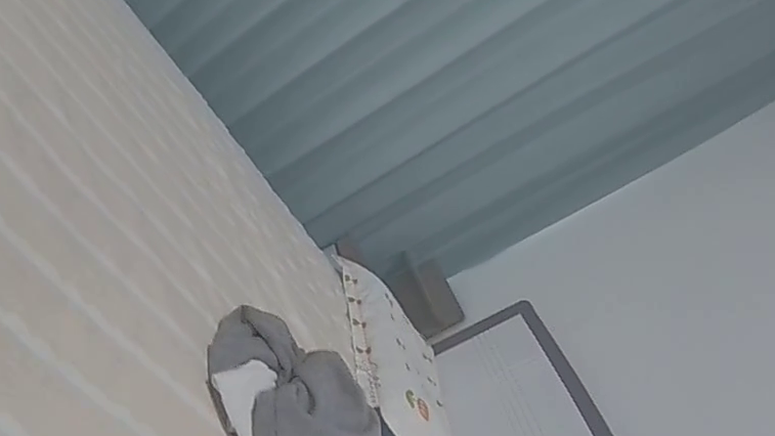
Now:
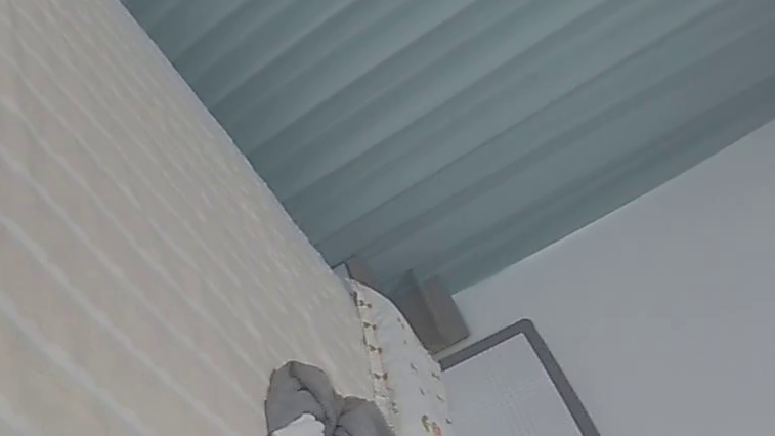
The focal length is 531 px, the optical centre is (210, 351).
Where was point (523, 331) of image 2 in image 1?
[520, 312]
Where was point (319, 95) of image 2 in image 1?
[304, 64]
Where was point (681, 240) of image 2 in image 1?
[687, 218]
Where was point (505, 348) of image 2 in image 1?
[501, 330]
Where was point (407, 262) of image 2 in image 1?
[401, 244]
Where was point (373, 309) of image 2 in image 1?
[358, 284]
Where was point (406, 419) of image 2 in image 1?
[388, 393]
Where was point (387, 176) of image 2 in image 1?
[377, 150]
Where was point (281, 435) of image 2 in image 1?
[221, 379]
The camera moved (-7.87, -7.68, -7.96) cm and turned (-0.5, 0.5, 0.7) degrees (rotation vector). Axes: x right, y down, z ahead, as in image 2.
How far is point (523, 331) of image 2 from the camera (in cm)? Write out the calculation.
Same point in image 1: (520, 312)
Lens distortion: too large to triangulate
Depth by eye ~ 156.9 cm
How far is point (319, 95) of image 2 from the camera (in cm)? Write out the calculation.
Same point in image 1: (304, 64)
Lens distortion: too large to triangulate
Depth by eye ~ 146.7 cm
